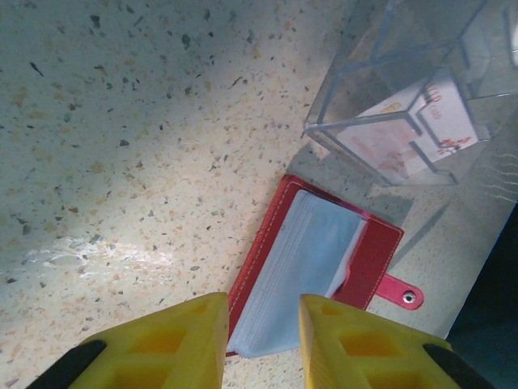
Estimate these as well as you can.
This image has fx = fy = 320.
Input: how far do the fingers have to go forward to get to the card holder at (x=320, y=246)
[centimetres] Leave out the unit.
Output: 8.0
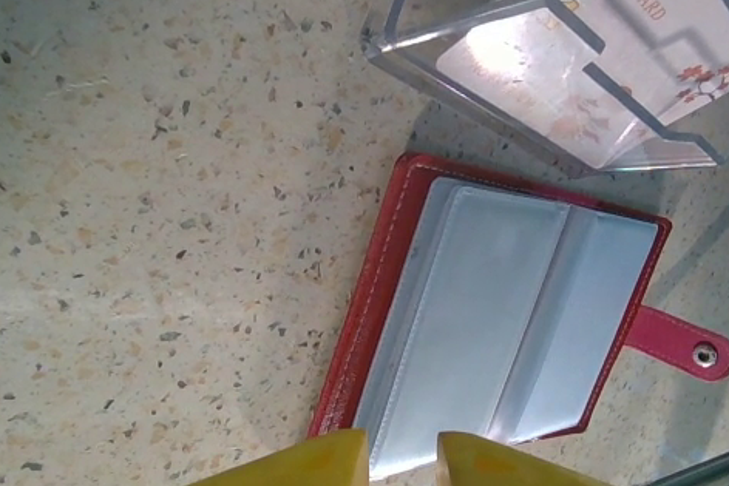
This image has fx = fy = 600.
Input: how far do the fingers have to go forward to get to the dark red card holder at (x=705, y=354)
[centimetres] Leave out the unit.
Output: 14.8
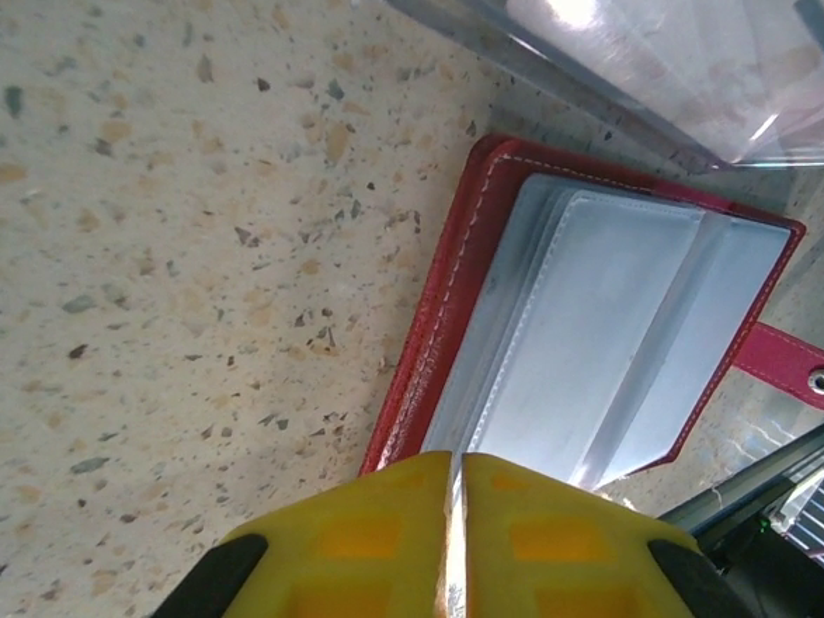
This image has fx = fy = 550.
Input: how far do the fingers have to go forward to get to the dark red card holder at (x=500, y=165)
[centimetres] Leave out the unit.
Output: 2.1
